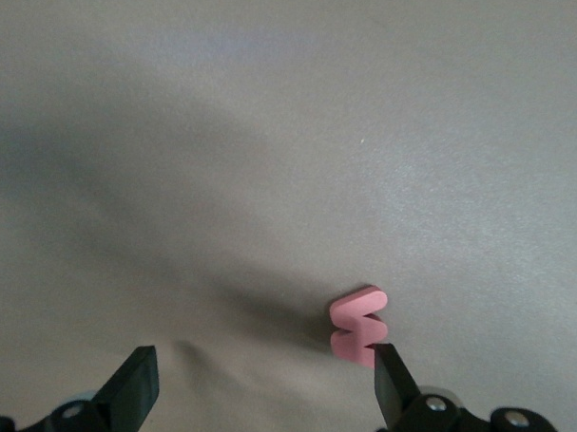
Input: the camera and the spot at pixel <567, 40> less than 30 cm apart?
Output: Yes
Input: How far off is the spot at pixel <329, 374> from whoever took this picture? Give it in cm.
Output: Close to 16.8 cm.
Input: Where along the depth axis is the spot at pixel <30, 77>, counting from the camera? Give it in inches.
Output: That's 6.1 in.
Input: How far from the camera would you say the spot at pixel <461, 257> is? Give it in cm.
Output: 16.2 cm.
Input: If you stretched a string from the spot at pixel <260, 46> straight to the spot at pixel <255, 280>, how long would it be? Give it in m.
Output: Around 0.101 m, point to point.
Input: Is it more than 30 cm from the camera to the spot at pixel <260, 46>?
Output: No
